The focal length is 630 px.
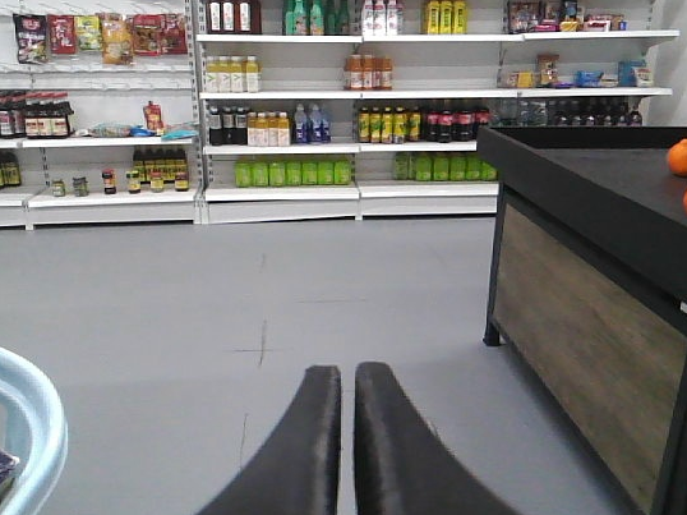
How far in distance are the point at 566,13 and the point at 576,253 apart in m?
2.67

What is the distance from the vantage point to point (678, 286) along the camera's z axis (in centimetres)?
100.1

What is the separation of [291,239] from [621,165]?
1931mm

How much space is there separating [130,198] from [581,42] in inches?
109.97

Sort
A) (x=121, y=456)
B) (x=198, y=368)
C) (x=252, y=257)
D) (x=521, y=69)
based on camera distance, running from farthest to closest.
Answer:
(x=521, y=69)
(x=252, y=257)
(x=198, y=368)
(x=121, y=456)

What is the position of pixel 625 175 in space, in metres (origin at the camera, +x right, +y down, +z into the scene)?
(0.706, -0.206, 1.596)

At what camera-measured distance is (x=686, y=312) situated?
1109 mm

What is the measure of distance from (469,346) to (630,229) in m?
1.15

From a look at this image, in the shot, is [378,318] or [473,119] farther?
[473,119]

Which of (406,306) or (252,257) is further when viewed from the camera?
(252,257)

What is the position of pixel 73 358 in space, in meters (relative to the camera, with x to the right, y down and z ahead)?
(-0.903, 0.337, 2.124)

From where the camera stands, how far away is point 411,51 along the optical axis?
375.0cm

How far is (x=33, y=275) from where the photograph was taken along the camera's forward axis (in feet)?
9.43

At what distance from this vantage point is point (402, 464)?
3.23 inches

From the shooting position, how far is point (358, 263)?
9.836 ft

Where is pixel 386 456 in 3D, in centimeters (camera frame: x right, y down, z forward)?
(0.6, 2.7, 8.4)

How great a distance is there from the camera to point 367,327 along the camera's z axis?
2350mm

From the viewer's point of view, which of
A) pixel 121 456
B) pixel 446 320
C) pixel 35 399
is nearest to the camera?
pixel 35 399

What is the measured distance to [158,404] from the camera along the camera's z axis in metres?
1.86

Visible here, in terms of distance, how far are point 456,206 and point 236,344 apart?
6.280ft

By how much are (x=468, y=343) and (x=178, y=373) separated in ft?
3.26

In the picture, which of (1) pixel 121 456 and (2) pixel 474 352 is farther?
(2) pixel 474 352

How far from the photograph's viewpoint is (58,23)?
3502 mm
